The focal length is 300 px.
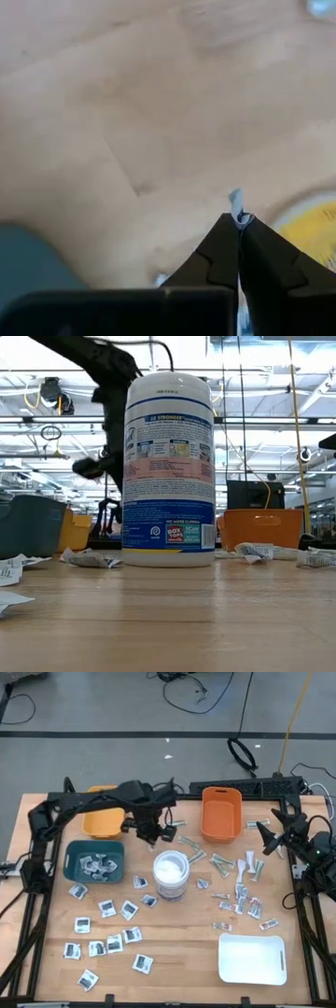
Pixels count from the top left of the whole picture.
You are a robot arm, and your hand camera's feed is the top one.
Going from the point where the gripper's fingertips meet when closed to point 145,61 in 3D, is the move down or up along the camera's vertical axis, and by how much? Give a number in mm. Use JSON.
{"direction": "up", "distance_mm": 75}

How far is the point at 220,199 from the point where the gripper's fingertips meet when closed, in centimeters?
9.5

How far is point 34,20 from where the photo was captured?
148 mm

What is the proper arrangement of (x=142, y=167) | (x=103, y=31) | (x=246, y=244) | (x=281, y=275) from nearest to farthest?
1. (x=281, y=275)
2. (x=246, y=244)
3. (x=103, y=31)
4. (x=142, y=167)

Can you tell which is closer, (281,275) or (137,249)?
(281,275)

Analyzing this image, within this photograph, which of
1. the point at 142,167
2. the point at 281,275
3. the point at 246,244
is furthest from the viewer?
the point at 142,167

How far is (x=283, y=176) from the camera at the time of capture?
0.20 metres

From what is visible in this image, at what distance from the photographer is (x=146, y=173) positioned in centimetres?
18.8

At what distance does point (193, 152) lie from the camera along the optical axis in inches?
7.27

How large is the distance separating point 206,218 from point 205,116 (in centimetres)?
7.1

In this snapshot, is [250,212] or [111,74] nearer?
[111,74]

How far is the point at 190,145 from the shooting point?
0.18 meters

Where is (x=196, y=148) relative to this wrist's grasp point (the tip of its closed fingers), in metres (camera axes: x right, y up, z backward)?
(-0.007, 0.032, -0.077)

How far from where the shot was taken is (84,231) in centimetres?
20.1

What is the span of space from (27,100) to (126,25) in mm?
63

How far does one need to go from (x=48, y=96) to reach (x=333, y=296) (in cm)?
16.0

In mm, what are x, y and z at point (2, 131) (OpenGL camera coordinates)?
(-86, 19, -170)

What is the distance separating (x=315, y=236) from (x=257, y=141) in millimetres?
67

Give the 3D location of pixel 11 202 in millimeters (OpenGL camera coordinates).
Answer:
(-90, -20, -188)

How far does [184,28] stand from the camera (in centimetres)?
15.4

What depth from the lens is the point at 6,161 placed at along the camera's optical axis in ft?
0.58

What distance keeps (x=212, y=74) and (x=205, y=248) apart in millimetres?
116

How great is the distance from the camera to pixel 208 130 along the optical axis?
0.18m

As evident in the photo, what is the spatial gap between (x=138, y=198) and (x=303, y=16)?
0.14 m

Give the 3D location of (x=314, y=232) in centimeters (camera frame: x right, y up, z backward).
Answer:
(8.8, -3.9, -17.2)

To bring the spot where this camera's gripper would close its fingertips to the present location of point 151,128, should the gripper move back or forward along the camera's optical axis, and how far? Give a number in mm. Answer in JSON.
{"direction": "forward", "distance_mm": 69}

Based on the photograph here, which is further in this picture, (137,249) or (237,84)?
(137,249)
